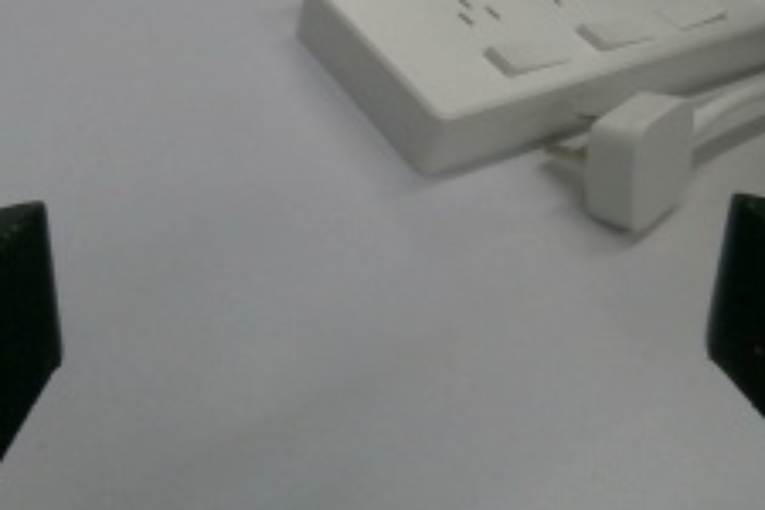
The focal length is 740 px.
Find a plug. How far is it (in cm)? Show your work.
Location: (637, 141)
Opposite edges: (639, 96), (639, 229)
Span in pixels = 229 - 96 = 133 px
Actual span: about 4.0 cm
Distance = focal length * actual span / span in pixels = 740 * 4.0 / 133 = 22.3 cm
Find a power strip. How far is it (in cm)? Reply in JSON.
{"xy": [484, 42], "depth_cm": 25.3}
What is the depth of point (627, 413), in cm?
18.6
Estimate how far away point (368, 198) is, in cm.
22.7
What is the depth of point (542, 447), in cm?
17.6
